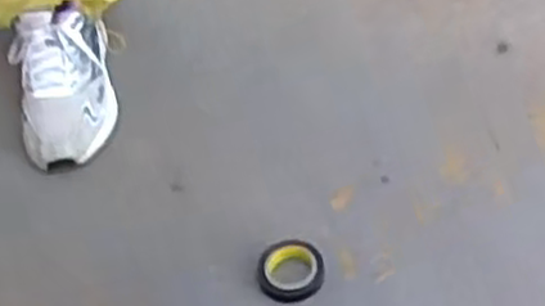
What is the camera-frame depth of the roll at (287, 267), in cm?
101.3
